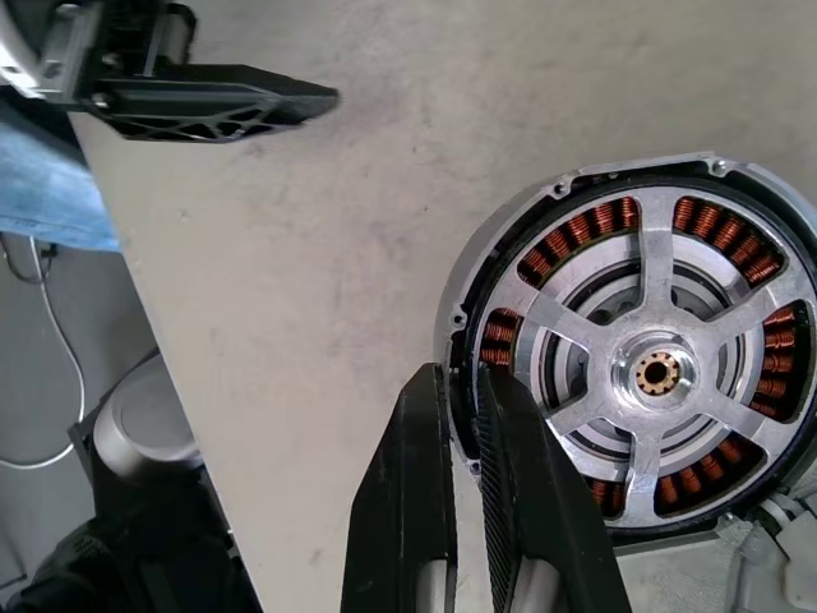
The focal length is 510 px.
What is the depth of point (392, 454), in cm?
7.2
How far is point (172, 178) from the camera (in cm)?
21.8
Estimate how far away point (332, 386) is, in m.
0.192
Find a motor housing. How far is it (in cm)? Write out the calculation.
Position in the image: (637, 372)
Endpoints: (626, 164), (626, 531)
Apparent size = 531 - 164 = 367 px
Actual size: about 7.1 cm
Distance = focal length * actual size / apparent size = 510 * 7.1 / 367 = 9.9 cm
